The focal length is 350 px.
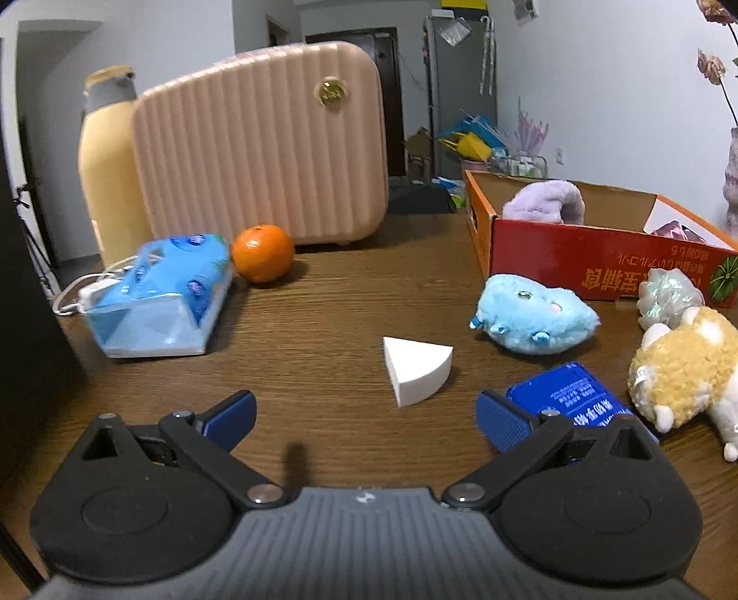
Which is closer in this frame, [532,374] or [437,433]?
[437,433]

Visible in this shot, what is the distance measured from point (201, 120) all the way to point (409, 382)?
0.341 metres

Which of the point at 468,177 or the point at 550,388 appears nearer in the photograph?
the point at 550,388

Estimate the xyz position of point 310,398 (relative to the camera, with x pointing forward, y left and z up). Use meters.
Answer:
(0.202, 0.035, -0.054)

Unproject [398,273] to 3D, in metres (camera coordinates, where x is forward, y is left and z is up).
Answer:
(0.336, -0.031, 0.035)

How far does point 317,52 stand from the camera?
0.272 metres

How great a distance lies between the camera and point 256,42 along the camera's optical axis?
2180 mm

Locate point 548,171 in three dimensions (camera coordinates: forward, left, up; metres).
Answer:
(1.672, -1.035, 0.787)

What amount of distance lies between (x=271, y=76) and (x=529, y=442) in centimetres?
36.7

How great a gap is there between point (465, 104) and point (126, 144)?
2.776 meters

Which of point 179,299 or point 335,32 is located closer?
point 179,299

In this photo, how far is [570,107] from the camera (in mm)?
1275

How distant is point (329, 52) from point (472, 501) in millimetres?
367

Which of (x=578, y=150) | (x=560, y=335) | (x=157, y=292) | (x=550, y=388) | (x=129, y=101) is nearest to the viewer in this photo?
(x=550, y=388)

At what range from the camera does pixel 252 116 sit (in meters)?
0.307

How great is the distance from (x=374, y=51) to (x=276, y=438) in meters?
4.771

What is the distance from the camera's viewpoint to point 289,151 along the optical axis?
328 millimetres

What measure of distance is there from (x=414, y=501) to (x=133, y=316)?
24.6 centimetres

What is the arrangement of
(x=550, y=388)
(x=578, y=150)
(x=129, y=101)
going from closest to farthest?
(x=550, y=388), (x=129, y=101), (x=578, y=150)

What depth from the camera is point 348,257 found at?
0.378 metres

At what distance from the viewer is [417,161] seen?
3943mm

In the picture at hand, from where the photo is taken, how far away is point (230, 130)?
0.314 metres

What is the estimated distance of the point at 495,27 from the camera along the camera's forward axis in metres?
1.942
